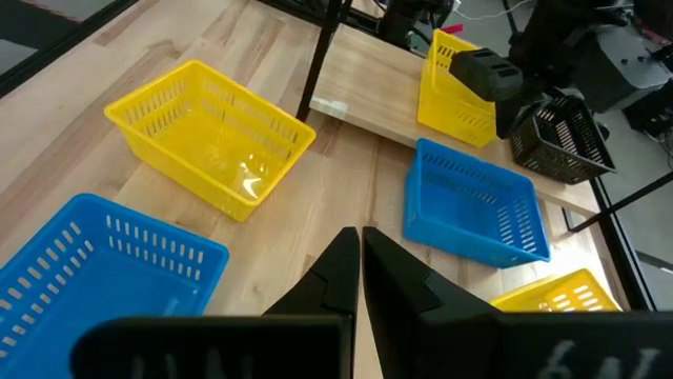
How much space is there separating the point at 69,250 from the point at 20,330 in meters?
0.053

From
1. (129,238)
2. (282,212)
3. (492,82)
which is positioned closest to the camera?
(129,238)

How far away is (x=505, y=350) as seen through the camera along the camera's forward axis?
1.42 inches

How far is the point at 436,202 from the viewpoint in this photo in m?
0.408

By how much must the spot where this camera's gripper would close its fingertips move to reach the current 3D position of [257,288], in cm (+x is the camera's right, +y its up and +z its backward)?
(-7.4, -6.6, -17.9)

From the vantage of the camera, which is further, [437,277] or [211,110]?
[211,110]

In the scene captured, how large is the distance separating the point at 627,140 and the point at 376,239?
3299 mm

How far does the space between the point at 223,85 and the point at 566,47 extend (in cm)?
30.9

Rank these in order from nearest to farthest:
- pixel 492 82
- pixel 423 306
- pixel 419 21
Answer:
1. pixel 423 306
2. pixel 492 82
3. pixel 419 21

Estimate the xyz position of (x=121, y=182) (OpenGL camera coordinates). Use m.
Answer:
(-0.188, 0.004, -0.304)

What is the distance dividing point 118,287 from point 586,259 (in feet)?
1.682

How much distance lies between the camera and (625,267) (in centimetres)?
43.0

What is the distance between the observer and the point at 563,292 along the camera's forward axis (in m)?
0.345

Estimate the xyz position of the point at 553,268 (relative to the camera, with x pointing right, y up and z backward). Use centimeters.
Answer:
(26.2, -9.7, -40.7)

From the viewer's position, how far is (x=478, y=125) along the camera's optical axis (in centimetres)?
39.8

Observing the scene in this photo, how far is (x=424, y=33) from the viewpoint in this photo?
60.9 cm

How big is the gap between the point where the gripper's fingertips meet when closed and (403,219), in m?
0.279

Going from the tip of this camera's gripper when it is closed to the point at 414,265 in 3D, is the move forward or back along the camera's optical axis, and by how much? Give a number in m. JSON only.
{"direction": "back", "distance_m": 0.032}

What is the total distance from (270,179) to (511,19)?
3.701 m

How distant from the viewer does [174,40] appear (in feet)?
1.424

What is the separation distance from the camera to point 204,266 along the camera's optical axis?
0.829 ft

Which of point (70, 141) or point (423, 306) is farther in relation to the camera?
point (70, 141)

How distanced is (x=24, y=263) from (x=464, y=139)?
1.368 feet

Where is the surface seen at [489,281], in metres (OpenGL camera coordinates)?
(0.166, -0.100, -0.366)

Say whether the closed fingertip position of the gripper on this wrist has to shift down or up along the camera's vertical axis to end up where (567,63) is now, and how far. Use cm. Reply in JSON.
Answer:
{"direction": "up", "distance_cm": 12.1}

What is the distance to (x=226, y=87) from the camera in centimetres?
34.6

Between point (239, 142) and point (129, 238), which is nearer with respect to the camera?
point (129, 238)
